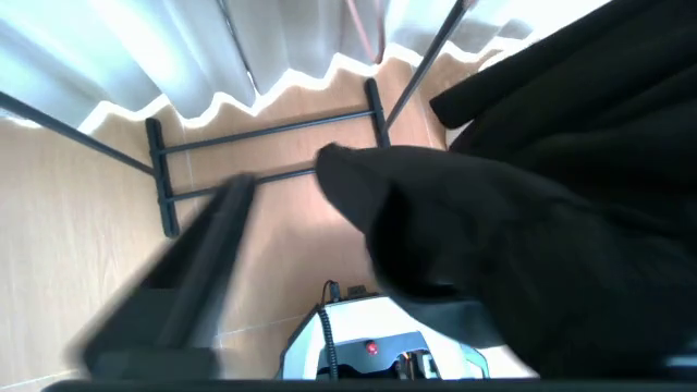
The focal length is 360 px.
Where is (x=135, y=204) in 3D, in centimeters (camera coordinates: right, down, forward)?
(-68.9, 3.0, 118.0)

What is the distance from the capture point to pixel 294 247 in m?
1.206

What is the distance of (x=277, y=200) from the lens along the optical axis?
122.2cm

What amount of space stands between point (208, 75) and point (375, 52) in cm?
54.1

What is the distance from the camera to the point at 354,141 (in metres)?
1.266

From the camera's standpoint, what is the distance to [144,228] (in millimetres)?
1170

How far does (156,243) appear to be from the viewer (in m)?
1.159

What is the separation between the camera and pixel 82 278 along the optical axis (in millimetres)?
1129

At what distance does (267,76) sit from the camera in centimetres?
117.4

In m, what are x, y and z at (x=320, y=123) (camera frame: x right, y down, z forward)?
(-0.082, -0.254, 1.269)

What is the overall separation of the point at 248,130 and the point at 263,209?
28.5 cm

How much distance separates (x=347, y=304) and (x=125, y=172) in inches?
34.03

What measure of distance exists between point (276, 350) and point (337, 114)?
0.824 metres

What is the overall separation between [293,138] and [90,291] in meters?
0.812

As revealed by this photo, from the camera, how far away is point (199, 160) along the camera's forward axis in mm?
1220

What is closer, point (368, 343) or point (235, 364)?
point (368, 343)

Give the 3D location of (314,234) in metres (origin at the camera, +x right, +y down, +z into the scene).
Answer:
(-0.101, 0.134, 1.217)

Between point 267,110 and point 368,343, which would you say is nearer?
point 368,343

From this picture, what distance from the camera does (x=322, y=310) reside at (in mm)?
932

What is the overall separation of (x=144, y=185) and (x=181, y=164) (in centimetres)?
13.7
